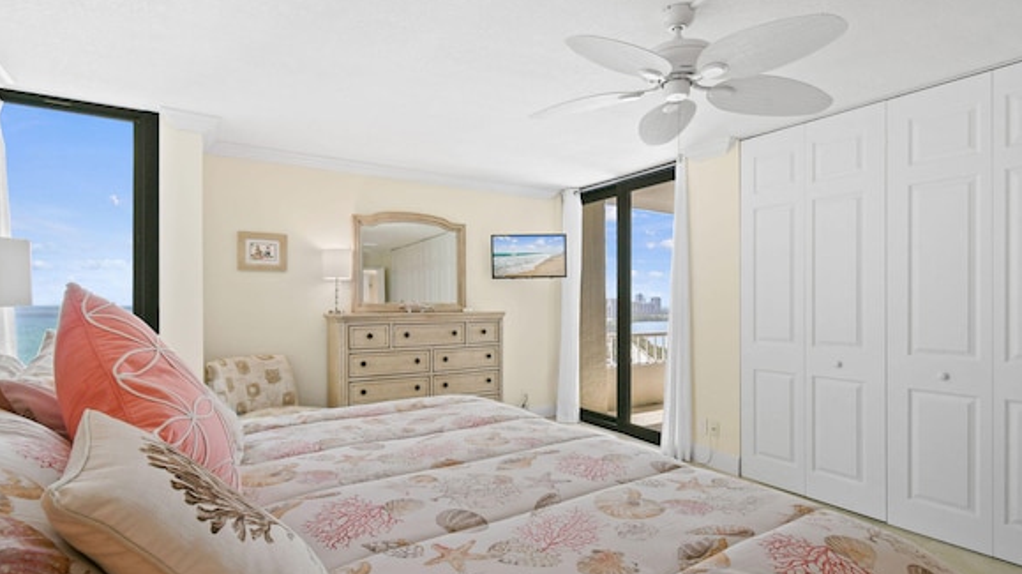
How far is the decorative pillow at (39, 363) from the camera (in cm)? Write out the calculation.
Edge pixels: (52, 329), (35, 384)
Real size ≈ 17.1 cm
Size in the image = √((52 - 35)² + (384 - 329)²) = 58 px
Focal length ≈ 550 px
Depth = focal length × real size / size in the image = 550 × 17.1 / 58 = 162.2 cm
